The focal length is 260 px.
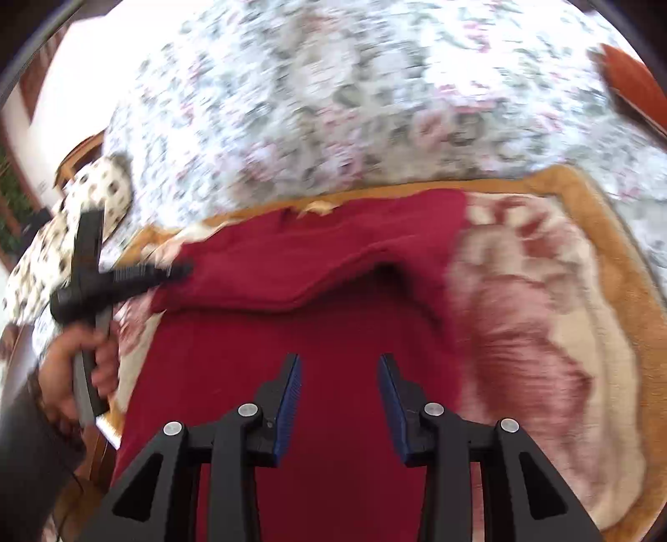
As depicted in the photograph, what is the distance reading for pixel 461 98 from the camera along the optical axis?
0.28m

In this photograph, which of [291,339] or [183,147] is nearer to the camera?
[291,339]

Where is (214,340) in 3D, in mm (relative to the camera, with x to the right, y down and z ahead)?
(-135, 51, 260)

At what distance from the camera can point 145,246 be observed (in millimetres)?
581

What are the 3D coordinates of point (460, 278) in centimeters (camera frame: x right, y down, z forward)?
(11.8, -1.5, 22.4)

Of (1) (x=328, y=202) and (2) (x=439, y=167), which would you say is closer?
(2) (x=439, y=167)

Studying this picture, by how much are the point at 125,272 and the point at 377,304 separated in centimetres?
21.8

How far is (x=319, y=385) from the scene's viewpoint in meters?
0.19

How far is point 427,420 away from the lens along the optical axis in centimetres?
6.8

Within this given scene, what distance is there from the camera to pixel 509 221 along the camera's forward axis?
0.25 meters

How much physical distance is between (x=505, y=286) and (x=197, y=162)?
62.1 centimetres

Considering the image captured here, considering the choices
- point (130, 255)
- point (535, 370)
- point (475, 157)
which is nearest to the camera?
point (535, 370)

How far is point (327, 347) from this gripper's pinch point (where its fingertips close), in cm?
8.5

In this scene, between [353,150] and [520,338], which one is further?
[353,150]

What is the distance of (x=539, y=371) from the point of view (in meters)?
0.14

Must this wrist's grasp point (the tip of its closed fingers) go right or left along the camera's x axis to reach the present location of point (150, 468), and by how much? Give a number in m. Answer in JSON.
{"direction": "left", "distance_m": 0.053}

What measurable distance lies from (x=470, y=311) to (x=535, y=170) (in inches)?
12.00

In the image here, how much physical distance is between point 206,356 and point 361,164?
1.211 ft

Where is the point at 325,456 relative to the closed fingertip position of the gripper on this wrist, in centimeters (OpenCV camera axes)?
(-0.8, 7.8, 2.5)

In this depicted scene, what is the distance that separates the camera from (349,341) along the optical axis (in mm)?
210

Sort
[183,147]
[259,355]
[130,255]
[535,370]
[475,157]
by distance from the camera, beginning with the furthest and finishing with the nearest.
[130,255] → [183,147] → [475,157] → [259,355] → [535,370]

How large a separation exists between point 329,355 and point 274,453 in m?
0.15

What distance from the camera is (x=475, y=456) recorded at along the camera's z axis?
0.198 feet

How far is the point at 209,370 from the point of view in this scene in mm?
235

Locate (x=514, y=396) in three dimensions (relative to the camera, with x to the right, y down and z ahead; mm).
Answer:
(127, 73, 140)

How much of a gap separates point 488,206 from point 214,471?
0.37 m

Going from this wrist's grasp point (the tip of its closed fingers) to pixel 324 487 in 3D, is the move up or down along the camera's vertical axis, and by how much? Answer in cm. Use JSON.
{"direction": "down", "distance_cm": 9.6}
